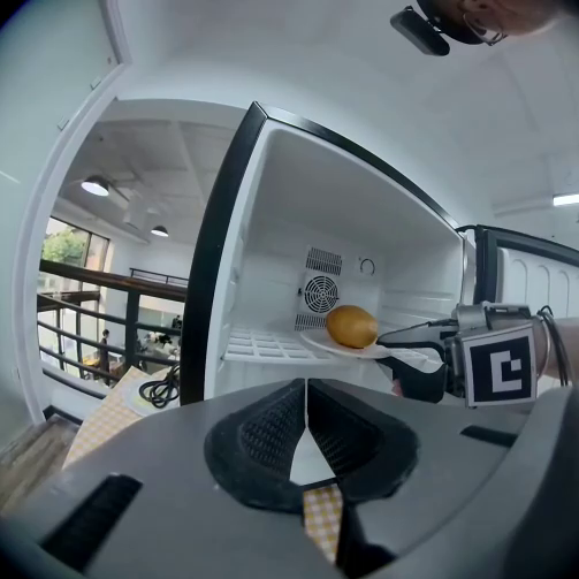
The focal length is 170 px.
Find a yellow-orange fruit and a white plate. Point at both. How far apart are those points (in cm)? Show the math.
Yellow-orange fruit: pixel (352, 327), depth ~ 25.3 cm
White plate: pixel (322, 343), depth ~ 24.9 cm
Gap across the image ~ 5.1 cm
Depth gap = 25.3 - 24.9 = 0.4 cm
Distance = sqrt(gap across the image**2 + depth gap**2) = sqrt(5.1**2 + 0.4**2) = 5.1 cm
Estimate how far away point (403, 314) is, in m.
0.368
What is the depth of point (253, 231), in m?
0.333
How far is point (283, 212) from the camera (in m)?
0.310
